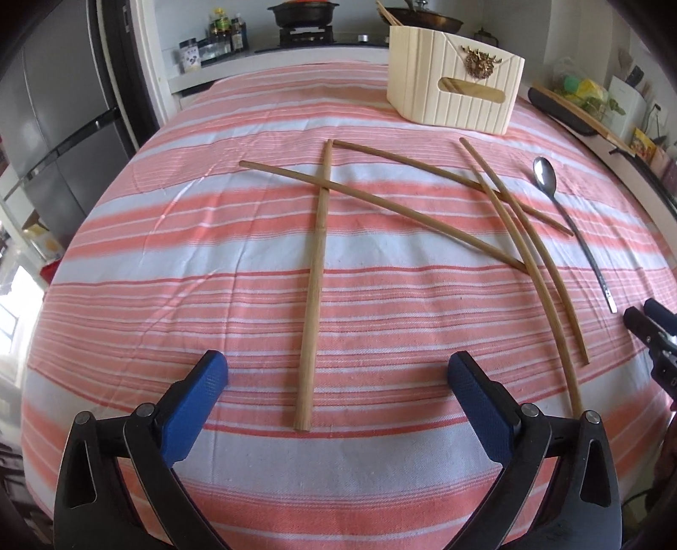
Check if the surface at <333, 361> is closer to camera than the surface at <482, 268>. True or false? True
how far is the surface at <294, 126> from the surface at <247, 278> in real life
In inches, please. 8.2in
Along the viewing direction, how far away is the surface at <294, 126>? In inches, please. 10.2in
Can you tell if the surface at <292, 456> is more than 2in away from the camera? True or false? True
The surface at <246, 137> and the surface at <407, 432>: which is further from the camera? The surface at <246, 137>
